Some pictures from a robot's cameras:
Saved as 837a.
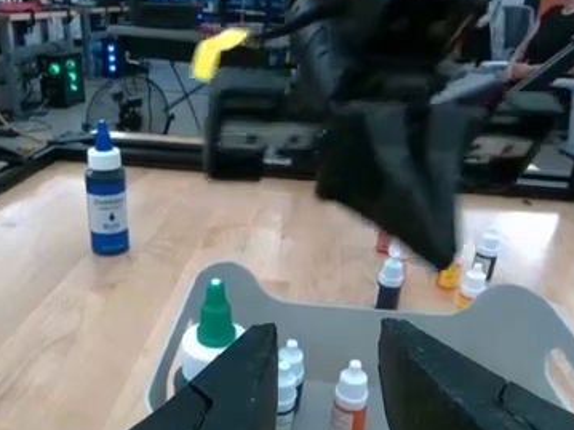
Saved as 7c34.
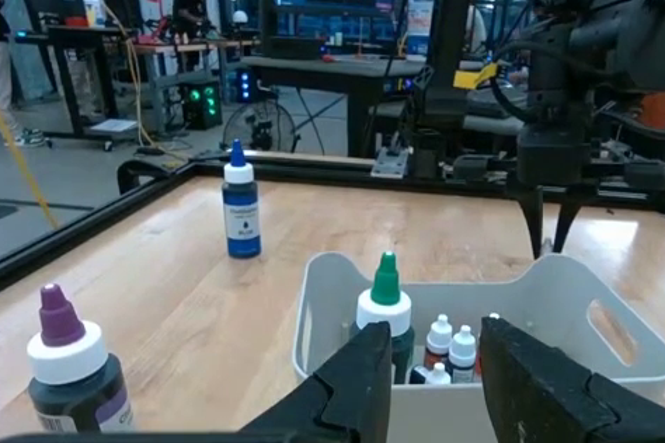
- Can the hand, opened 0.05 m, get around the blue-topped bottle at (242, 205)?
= yep
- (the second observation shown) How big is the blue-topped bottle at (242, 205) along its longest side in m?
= 0.116
